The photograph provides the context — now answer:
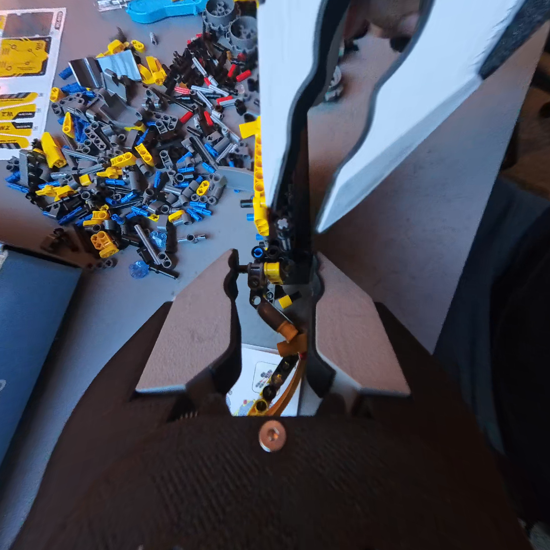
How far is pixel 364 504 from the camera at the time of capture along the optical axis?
0.134 feet

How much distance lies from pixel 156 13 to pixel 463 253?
1.285ft

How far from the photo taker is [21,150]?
8.02 inches

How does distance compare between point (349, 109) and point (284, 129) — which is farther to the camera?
point (349, 109)

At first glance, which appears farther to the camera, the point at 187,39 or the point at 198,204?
the point at 187,39

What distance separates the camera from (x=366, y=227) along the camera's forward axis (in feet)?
0.671

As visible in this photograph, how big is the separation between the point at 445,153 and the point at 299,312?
20.2 centimetres

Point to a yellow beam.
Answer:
(259, 178)

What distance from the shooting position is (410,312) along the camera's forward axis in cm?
19.0

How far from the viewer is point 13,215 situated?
0.211 m

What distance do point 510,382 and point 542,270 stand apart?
12.7cm

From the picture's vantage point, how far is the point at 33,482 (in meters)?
0.169

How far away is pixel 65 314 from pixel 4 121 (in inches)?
8.43

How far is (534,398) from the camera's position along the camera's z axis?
8.61 inches

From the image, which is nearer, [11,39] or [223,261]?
[223,261]

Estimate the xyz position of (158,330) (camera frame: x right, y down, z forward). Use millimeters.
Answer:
(-40, 19, 80)

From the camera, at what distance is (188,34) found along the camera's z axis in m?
0.248

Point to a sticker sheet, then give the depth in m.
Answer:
[23,74], 0.242 m

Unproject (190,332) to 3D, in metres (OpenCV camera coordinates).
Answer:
(-0.029, 0.020, 0.079)
